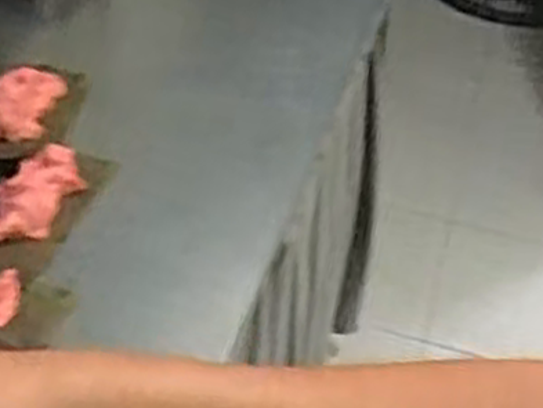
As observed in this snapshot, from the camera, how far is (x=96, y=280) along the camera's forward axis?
854mm

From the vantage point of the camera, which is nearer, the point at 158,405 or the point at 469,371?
the point at 158,405

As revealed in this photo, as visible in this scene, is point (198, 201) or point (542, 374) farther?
point (198, 201)

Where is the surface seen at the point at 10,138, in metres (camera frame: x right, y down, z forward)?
(-0.240, -0.060, 0.974)

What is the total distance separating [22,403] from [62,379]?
18 millimetres

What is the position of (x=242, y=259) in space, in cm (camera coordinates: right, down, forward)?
(-2.8, 5.3, 102.3)

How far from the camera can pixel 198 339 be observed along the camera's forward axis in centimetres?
92.7

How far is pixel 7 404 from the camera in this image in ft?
1.181

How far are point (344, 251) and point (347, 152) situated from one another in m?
0.250

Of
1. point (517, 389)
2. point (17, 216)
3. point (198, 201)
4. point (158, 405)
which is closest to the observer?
point (158, 405)

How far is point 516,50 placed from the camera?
8.519 feet

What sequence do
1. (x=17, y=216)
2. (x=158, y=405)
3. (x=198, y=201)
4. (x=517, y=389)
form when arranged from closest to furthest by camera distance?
(x=158, y=405)
(x=517, y=389)
(x=17, y=216)
(x=198, y=201)

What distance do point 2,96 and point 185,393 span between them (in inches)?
25.80

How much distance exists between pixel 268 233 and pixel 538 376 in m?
0.632

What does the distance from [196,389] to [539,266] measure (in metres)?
2.108

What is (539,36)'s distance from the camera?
275.0cm

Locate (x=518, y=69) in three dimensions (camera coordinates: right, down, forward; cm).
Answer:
(56.2, -30.5, 252.0)

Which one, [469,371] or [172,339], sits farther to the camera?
[172,339]

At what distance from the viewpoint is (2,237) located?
2.790 ft

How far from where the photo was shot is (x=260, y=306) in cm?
105.5

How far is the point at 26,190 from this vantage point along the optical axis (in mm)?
881

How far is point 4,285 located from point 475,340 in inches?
67.48

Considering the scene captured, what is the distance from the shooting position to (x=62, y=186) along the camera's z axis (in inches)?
35.79
